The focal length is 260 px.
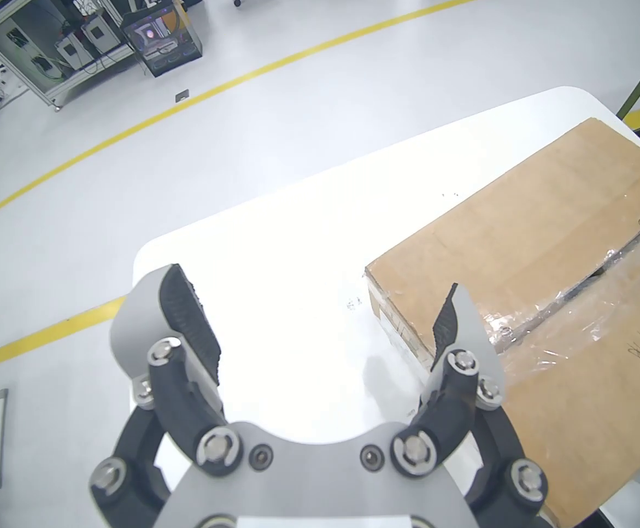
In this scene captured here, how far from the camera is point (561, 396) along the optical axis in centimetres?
17.4

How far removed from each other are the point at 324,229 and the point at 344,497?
0.438 metres

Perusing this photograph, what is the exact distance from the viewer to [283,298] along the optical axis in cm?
43.5

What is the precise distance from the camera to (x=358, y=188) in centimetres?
49.4

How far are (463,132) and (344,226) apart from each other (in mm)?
298

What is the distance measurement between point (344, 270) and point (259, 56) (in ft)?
7.940

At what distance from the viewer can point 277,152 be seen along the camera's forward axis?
5.051ft

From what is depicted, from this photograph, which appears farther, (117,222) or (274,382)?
(117,222)

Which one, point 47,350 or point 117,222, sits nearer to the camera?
point 47,350

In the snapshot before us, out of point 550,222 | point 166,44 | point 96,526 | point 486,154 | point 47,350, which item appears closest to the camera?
point 550,222

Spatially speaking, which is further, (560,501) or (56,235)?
(56,235)

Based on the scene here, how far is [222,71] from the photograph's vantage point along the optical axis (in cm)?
209.4

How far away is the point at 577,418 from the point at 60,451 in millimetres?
1725

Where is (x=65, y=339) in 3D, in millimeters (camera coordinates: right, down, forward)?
(-1321, 386, 1258)

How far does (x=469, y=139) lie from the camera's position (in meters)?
0.487

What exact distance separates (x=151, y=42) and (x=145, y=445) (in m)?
3.105

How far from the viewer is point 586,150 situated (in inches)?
9.88

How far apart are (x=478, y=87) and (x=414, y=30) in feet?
2.795

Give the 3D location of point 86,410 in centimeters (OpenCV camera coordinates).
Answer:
(-105.0, 65.3, 107.1)

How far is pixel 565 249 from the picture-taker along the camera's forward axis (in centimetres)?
21.8

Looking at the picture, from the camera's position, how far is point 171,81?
7.228ft

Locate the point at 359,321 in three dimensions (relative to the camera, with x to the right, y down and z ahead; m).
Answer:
(0.060, 0.087, 0.394)

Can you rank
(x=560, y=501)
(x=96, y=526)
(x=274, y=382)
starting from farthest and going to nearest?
(x=96, y=526)
(x=274, y=382)
(x=560, y=501)
